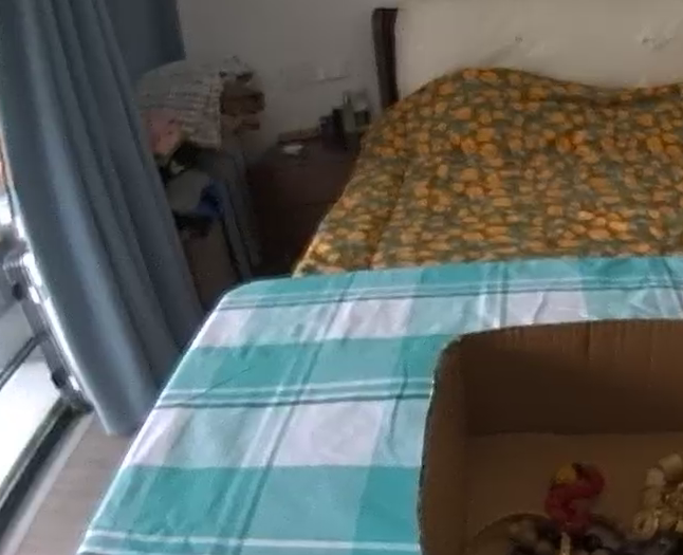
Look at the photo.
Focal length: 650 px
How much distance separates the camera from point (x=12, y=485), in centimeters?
about 166.9 centimeters
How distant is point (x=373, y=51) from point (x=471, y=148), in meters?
about 0.704 meters
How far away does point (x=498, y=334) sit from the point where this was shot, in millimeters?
about 404 millimeters
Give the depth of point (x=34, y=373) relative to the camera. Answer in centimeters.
about 196.9 centimeters
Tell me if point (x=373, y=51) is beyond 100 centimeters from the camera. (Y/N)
Y
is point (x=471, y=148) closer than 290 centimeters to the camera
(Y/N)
Y
